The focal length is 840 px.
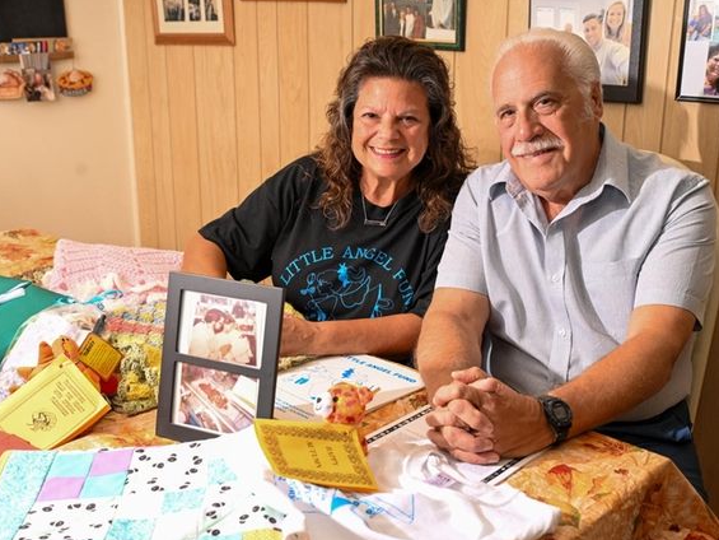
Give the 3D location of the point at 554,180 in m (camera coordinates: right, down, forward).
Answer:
(0.34, -0.16, 1.48)

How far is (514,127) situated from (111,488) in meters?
0.92

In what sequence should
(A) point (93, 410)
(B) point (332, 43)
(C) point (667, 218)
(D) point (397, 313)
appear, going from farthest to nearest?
1. (B) point (332, 43)
2. (D) point (397, 313)
3. (C) point (667, 218)
4. (A) point (93, 410)

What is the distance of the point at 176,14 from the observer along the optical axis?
3052 mm

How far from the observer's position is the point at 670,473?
1.08 metres

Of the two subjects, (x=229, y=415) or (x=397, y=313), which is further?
(x=397, y=313)

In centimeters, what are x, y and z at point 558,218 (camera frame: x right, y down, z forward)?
(35, -9, 148)

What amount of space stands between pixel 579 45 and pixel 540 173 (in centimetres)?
23

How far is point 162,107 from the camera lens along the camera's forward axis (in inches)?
128

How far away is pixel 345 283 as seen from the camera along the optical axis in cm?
181

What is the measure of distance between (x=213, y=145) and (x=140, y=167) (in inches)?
19.9

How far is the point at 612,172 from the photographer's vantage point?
1.47 metres

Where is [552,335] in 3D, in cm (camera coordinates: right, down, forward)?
(35, 12, 151)

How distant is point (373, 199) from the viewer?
1.83 metres

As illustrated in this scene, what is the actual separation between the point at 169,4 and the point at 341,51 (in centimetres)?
86

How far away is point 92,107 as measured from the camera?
3364 mm

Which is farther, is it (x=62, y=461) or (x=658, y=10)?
(x=658, y=10)

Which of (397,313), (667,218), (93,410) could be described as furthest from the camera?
(397,313)

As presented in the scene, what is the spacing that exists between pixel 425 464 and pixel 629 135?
1210 mm

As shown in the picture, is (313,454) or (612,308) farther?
(612,308)

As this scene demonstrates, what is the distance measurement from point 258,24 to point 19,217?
1.26m

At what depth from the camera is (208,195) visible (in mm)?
3168

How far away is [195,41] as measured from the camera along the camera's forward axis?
301 centimetres
